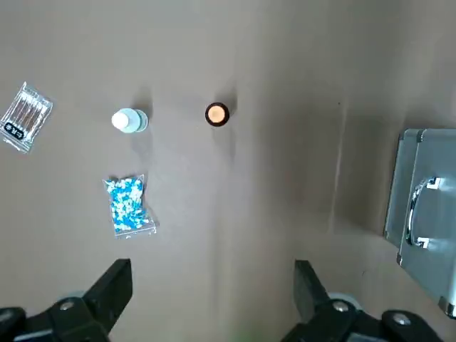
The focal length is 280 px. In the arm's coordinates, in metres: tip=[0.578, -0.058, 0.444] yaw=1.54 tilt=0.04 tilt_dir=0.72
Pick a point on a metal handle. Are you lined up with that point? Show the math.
Metal handle: pixel (432, 182)
Spot straight below the gripper: (222, 165)
Error right in the picture ~ 0.310 m
Error up in the picture ~ -0.001 m
Picture right, in the arm's axes = (cos(yaw), sin(yaw)) = (cos(1.54), sin(1.54)) = (0.031, 1.000)
Picture up, in the arm's axes = (-sin(yaw), cos(yaw)) = (-1.000, 0.031)
Move = error right * picture right + error up * picture up = 0.310 * (0.031, 1.000) + (-0.001) * (-1.000, 0.031) = (0.011, 0.310) m
New position = tip + move = (0.578, -0.058) + (0.011, 0.310) = (0.589, 0.252) m
Distance to move = sqrt(0.011**2 + 0.310**2) = 0.310 m
Lined up (within 0.02 m)? 0.310 >= 0.02, so no
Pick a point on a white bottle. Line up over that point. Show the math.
White bottle: pixel (129, 120)
Spot straight below the gripper: (222, 165)
Error right in the picture ~ -0.164 m
Error up in the picture ~ 0.093 m
Picture right, in the arm's axes = (cos(yaw), sin(yaw)) = (cos(1.54), sin(1.54)) = (0.031, 1.000)
Picture up, in the arm's axes = (-sin(yaw), cos(yaw)) = (-1.000, 0.031)
Move = error right * picture right + error up * picture up = -0.164 * (0.031, 1.000) + 0.093 * (-1.000, 0.031) = (-0.098, -0.161) m
New position = tip + move = (0.578, -0.058) + (-0.098, -0.161) = (0.480, -0.219) m
Distance to move = sqrt((-0.098)**2 + (-0.161)**2) = 0.188 m
Lined up before moving (within 0.02 m)? 0.188 >= 0.02, so no
